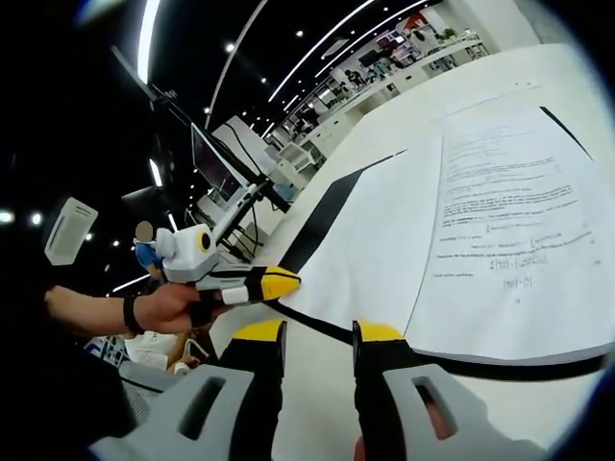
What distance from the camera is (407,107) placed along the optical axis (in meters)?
0.507

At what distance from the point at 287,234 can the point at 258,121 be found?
5479mm

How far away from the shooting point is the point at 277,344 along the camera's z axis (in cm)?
7.9

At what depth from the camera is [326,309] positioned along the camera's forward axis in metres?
0.195

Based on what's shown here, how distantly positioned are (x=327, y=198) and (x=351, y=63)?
566.4 cm

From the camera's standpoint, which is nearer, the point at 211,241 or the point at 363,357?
the point at 363,357

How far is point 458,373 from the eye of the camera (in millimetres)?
76

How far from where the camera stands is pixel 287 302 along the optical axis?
262 mm

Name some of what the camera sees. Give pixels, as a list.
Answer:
- pages (501,240)

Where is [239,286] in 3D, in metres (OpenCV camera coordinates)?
(-0.089, 0.061, 0.224)

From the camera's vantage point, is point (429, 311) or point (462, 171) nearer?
point (429, 311)

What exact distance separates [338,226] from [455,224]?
0.187 metres

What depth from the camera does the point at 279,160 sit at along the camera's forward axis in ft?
11.516

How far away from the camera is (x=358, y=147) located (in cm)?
54.8

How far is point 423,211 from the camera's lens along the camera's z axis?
18.2 cm

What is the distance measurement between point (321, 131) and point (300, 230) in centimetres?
255.6

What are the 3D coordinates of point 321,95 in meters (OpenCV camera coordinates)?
(0.175, -3.804, 4.580)

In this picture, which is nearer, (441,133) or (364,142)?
(441,133)
